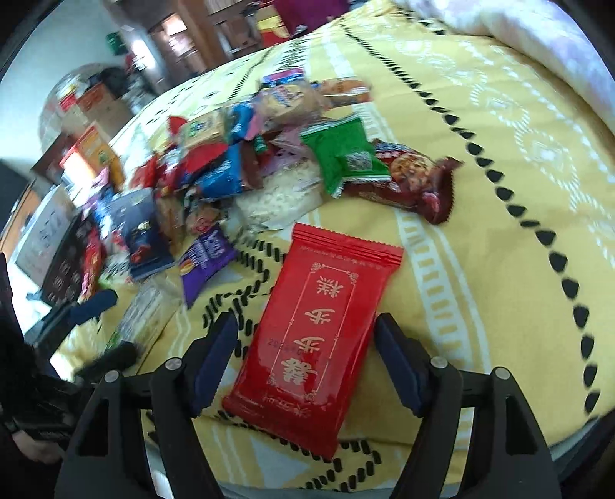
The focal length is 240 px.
distance from camera to the surface at [363, 385] = 10 centimeters.
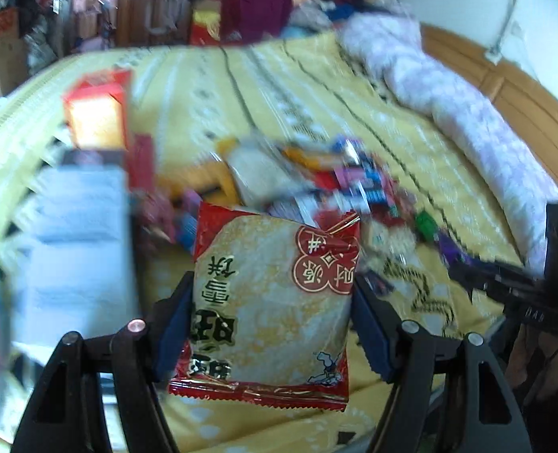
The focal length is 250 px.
distance from camera to the surface at [376, 255] = 29 centimeters.
